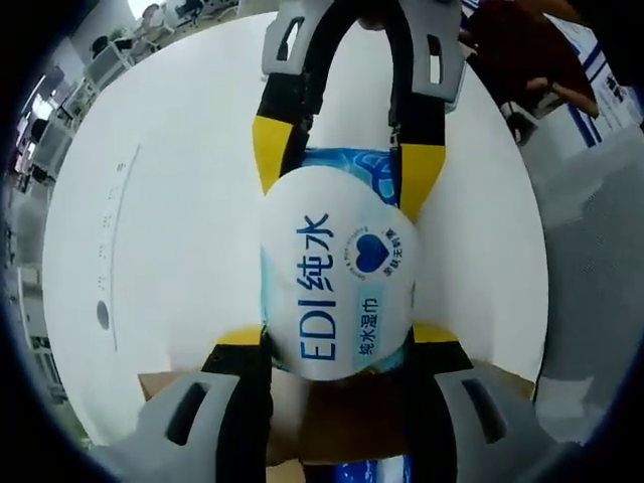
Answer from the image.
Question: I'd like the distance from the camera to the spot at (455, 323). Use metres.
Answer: 0.157 m

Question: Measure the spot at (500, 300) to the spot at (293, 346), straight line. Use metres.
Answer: 0.206 m

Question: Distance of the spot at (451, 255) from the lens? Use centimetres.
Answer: 17.1 cm

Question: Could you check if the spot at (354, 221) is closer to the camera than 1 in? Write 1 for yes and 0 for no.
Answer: 0

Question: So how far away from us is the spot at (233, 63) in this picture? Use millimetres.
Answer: 231 mm

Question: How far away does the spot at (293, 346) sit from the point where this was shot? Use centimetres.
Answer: 9.2 cm

